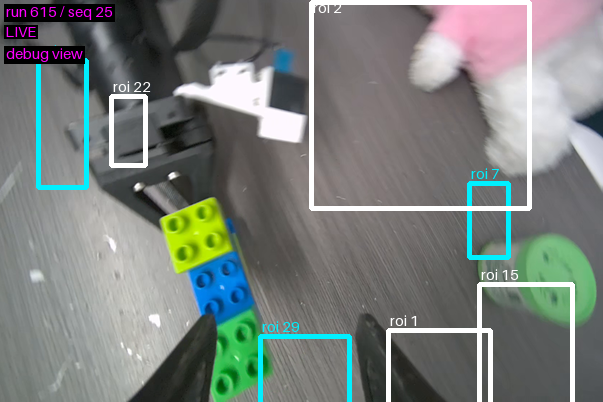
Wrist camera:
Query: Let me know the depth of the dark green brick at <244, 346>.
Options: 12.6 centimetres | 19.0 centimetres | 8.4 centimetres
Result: 12.6 centimetres
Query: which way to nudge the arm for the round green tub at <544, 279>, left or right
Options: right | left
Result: right
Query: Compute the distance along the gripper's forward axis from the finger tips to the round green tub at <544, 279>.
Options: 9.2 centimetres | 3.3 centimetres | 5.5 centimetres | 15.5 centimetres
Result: 9.2 centimetres
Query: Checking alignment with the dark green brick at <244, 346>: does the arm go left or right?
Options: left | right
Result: left
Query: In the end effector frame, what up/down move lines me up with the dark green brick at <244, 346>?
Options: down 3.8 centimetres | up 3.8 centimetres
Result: down 3.8 centimetres
